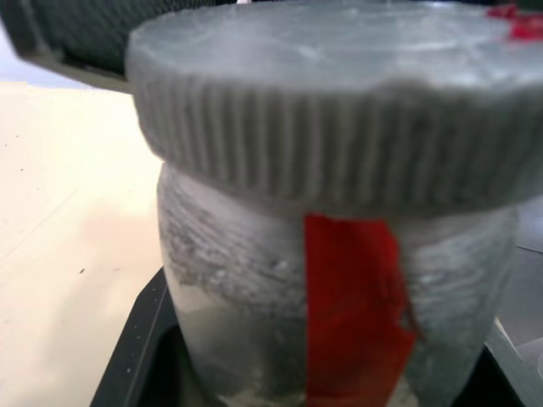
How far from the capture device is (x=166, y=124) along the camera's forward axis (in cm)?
6.6

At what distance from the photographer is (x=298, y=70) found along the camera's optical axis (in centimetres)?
6.0

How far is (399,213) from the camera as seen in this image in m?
0.06

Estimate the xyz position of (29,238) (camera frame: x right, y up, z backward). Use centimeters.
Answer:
(-21.3, -3.0, -29.0)

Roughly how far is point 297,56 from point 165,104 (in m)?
0.03

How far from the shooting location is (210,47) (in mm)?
68

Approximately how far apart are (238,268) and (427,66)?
50 millimetres

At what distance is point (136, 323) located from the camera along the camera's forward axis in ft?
0.20

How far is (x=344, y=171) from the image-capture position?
0.06 meters

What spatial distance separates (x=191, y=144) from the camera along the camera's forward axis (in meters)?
0.06

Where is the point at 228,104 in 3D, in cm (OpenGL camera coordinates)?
(-0.7, 1.7, -5.8)

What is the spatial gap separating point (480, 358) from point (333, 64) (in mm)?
61

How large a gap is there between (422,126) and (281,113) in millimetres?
24

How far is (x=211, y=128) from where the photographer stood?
0.06m

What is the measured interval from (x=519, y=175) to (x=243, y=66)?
2.18 inches

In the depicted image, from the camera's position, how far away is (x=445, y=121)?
5.6 centimetres

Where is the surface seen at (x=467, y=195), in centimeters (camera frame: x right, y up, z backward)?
(3.6, 0.2, -6.1)

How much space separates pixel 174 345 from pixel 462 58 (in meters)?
0.08
